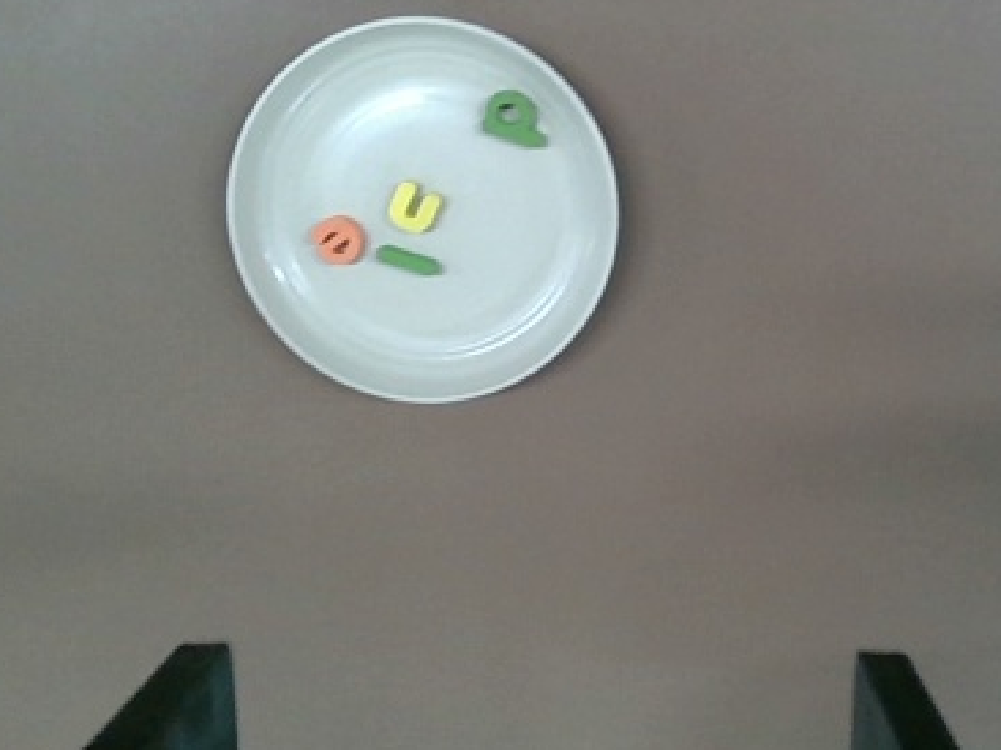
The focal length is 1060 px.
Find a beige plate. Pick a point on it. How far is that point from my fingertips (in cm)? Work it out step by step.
Where the fingertips would meet: pixel (553, 674), depth ≈ 16.4 cm
Beige plate: pixel (459, 317), depth ≈ 57.3 cm
Forward = object depth - fingertip depth = 57.3 - 16.4 = 40.9 cm
Right of the fingertips ≈ -7.8 cm
Down from the fingertips ≈ -4.5 cm
Total distance = √(forward² + right² + down²) = √(40.9² + (-7.8)² + (-4.5)²) = 41.9 cm
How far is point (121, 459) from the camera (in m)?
0.589
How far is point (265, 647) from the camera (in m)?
0.613
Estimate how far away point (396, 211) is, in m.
0.553
